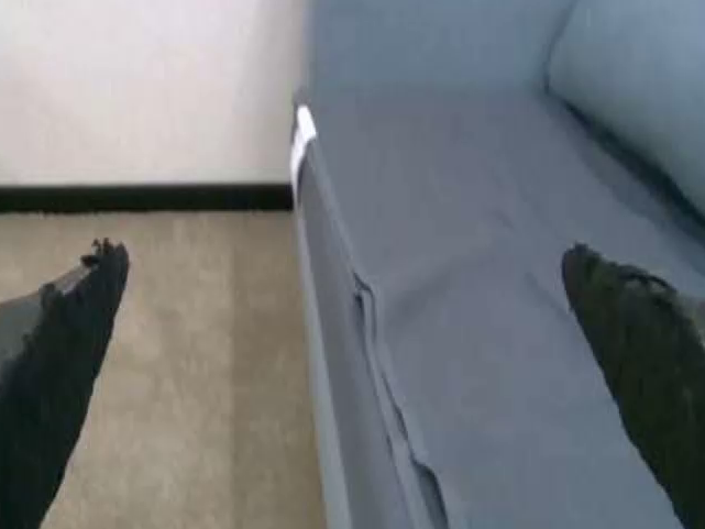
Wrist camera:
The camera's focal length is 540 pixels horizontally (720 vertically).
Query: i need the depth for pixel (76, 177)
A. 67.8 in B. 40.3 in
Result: B
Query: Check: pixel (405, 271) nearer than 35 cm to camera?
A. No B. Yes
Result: A
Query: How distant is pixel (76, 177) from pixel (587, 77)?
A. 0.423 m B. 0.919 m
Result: B
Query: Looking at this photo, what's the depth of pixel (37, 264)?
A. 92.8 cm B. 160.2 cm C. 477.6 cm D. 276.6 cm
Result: A
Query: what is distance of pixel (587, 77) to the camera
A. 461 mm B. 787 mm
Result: B
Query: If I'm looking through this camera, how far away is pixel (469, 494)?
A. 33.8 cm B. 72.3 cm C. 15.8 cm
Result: A
